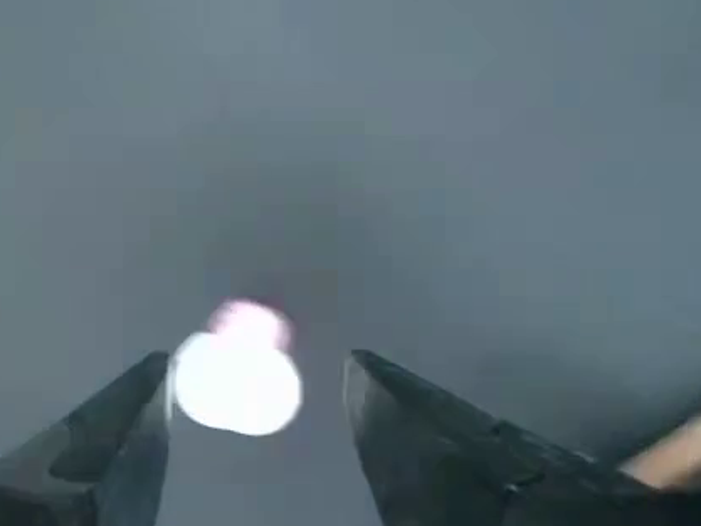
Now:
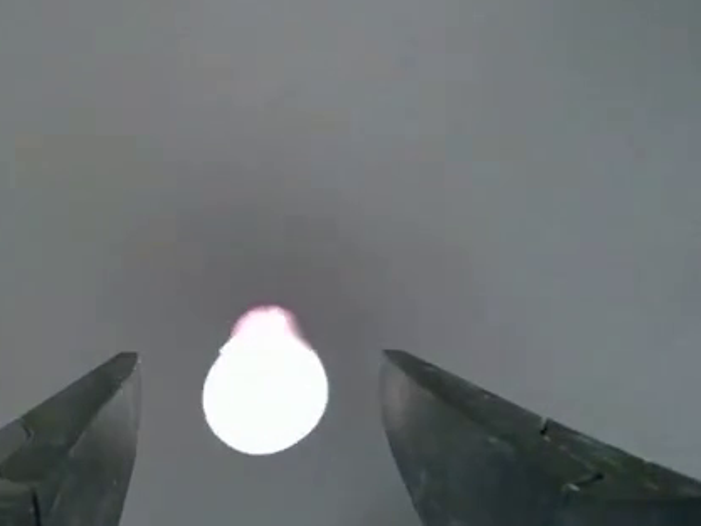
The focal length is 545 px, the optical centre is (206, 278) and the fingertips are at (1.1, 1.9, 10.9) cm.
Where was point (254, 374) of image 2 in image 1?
[234, 366]
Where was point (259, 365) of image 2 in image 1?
[235, 359]
